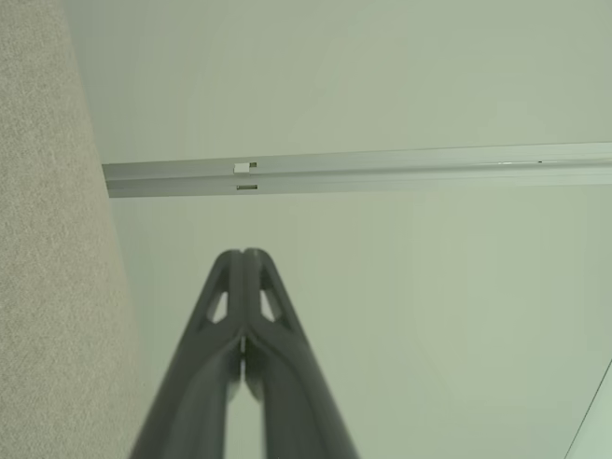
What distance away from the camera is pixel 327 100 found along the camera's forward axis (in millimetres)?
640

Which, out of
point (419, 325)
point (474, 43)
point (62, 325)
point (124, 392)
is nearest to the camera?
point (62, 325)

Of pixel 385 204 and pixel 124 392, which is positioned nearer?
pixel 124 392

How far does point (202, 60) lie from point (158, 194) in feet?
0.727

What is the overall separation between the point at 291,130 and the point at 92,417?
0.462 m

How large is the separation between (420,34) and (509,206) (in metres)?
0.303

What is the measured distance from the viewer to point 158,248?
0.759 m

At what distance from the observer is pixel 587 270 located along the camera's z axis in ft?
2.708

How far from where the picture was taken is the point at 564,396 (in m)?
0.997

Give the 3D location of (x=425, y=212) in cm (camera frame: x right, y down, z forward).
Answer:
(18.2, -2.7, 75.0)

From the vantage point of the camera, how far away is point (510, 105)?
2.190 ft

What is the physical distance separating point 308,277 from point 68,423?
545 mm

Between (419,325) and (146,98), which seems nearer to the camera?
(146,98)

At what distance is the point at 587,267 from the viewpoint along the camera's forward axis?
821 mm

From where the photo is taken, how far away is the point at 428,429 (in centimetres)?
101.4

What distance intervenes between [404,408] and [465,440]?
0.182 meters

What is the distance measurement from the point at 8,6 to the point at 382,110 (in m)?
0.498

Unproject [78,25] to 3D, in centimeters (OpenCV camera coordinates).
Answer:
(-30.0, -27.4, 57.2)

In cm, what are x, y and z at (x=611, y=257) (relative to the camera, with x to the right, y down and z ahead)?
(48.8, 4.6, 81.4)

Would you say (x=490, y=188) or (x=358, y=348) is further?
(x=358, y=348)

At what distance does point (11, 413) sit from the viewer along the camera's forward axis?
8.50 inches

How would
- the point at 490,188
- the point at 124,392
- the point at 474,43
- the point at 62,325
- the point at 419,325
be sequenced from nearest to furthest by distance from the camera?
the point at 62,325, the point at 124,392, the point at 474,43, the point at 490,188, the point at 419,325

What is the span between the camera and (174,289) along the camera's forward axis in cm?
80.4
